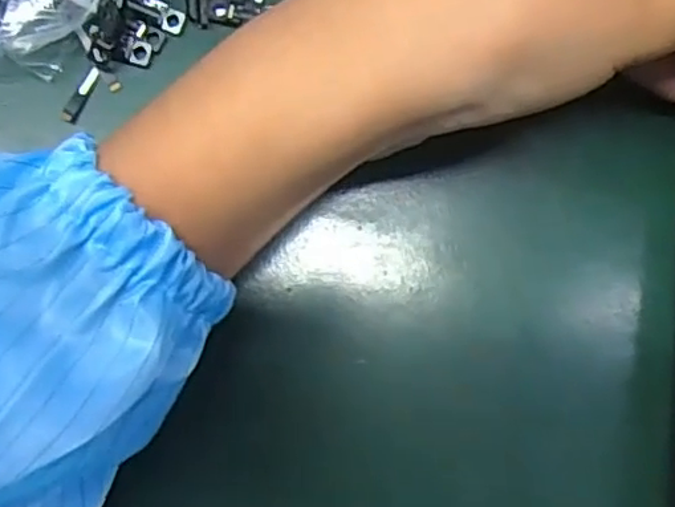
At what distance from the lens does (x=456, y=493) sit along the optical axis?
0.702 feet

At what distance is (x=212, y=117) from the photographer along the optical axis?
0.139m

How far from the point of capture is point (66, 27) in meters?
0.201

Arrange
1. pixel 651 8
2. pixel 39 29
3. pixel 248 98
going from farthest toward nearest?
pixel 39 29
pixel 651 8
pixel 248 98

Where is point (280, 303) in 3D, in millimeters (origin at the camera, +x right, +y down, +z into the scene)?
(-16, 14, 212)

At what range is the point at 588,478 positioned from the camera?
217mm

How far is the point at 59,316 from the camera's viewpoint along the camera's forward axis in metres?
0.136

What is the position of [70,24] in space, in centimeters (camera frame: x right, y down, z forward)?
(-7.4, -6.4, 20.1)

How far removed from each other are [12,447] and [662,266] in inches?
7.08

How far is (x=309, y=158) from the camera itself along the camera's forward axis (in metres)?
0.148

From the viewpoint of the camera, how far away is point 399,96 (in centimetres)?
14.7

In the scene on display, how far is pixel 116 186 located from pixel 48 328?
2.9 centimetres

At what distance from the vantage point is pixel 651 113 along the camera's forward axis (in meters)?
0.231

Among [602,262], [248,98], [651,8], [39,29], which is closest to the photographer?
[248,98]

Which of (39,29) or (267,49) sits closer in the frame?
(267,49)

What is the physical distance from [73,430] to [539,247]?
0.473ft

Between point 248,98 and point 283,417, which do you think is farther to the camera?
point 283,417

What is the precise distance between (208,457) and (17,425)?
91mm

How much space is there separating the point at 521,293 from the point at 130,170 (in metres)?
0.126

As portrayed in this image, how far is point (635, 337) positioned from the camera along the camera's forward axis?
8.70 inches

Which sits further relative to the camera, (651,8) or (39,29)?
(39,29)

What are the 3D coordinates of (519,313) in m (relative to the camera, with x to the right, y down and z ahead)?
(0.051, 0.017, 0.222)

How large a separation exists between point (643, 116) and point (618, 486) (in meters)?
0.106
